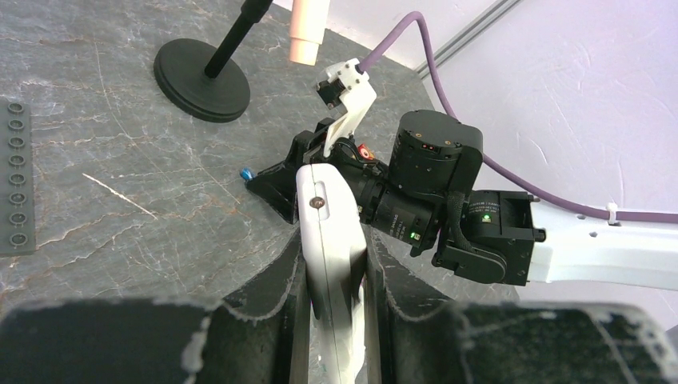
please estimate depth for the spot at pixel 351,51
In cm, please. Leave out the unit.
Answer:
73.1
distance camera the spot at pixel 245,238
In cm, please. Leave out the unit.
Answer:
37.1
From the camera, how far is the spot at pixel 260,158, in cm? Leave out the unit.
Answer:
43.4
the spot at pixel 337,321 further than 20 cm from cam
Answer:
No
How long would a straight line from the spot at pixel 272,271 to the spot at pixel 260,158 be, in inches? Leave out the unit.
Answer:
14.0
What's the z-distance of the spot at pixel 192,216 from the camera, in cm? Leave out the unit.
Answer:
34.2
